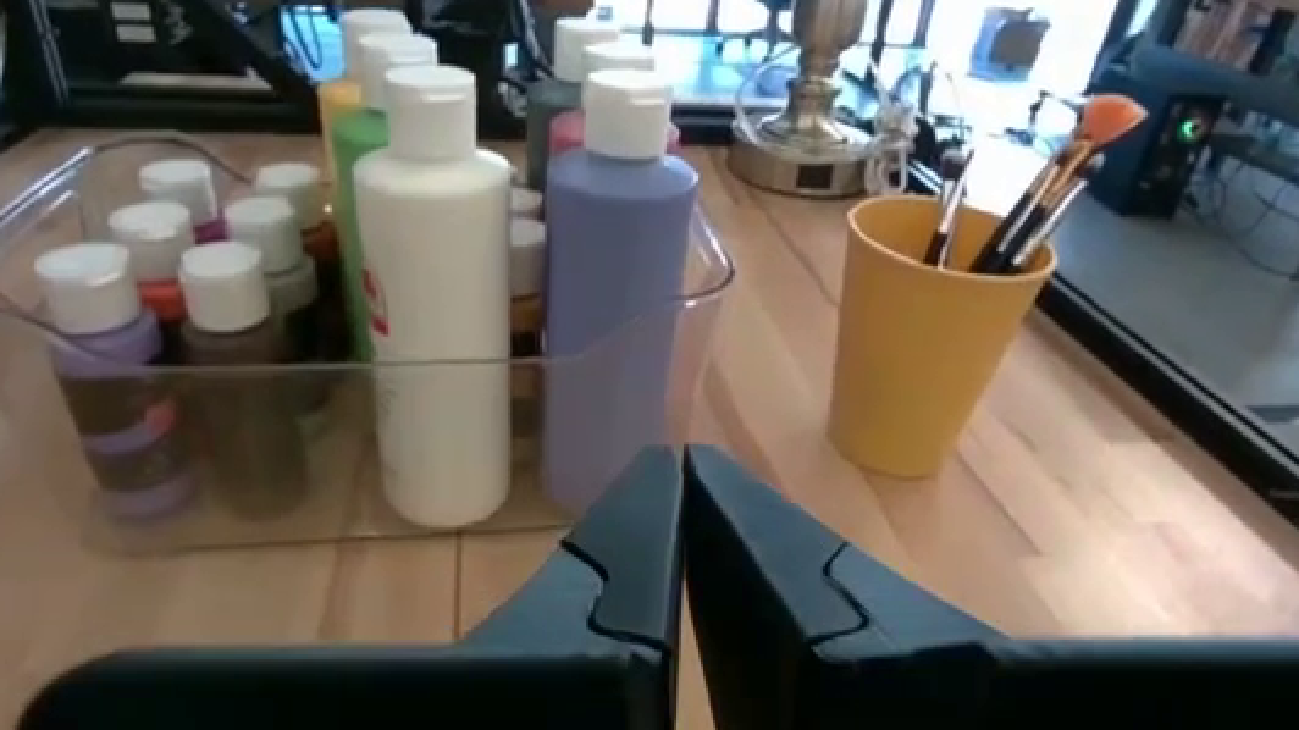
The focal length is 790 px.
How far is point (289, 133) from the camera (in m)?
0.69
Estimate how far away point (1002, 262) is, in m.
0.33
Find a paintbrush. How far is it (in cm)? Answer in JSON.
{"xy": [1109, 115], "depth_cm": 30.0}
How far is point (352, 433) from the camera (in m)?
0.27
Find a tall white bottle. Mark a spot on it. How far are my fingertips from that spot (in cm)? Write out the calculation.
Where the fingertips would meet: pixel (699, 482), depth ≈ 10.9 cm
Tall white bottle: pixel (433, 184), depth ≈ 23.0 cm
Forward = object depth - fingertip depth = 23.0 - 10.9 = 12.1 cm
Right of the fingertips ≈ -6.6 cm
Down from the fingertips ≈ -6.6 cm
Total distance = sqrt(forward^2 + right^2 + down^2) = sqrt(12.1^2 + (-6.6)^2 + (-6.6)^2) = 15.3 cm
